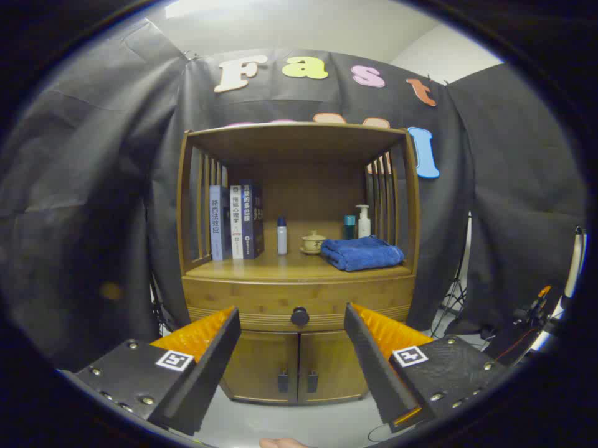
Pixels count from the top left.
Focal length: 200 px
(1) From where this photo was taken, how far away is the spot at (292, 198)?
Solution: 775 millimeters.
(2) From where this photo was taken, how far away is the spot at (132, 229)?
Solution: 612 millimeters.
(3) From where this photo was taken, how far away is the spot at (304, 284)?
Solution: 402 millimeters.
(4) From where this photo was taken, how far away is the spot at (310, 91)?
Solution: 796 millimeters.
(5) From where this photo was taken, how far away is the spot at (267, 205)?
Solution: 773 millimeters.
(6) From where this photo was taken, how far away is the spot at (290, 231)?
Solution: 775 millimeters.
